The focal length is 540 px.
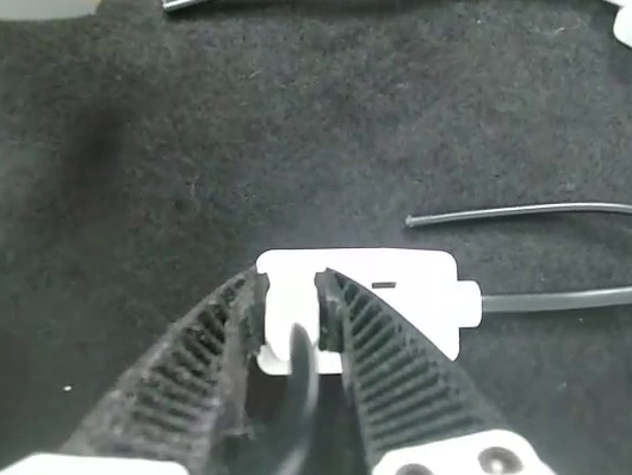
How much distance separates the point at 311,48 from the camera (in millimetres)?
149

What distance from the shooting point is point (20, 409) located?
0.456 feet

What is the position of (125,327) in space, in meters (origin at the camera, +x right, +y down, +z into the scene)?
(-0.049, 0.023, 0.142)

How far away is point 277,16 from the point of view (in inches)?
5.88

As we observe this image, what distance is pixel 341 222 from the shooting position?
0.147m

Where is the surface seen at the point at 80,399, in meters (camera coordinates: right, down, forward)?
(-0.059, 0.041, 0.140)

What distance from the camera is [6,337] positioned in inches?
5.50

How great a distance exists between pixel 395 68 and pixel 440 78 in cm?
1.3

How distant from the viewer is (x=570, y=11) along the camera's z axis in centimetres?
15.5

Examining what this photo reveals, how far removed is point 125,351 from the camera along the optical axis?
0.141 meters

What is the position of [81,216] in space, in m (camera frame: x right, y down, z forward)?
(-0.061, -0.005, 0.143)

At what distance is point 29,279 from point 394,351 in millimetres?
96

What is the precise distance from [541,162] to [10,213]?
14.4cm

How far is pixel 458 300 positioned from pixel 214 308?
0.062m

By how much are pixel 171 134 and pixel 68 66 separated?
32 millimetres

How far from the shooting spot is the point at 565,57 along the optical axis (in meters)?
0.154

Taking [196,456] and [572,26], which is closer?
[196,456]

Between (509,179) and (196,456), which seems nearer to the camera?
(196,456)

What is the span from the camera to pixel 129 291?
0.142 m

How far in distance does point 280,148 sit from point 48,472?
0.094 metres
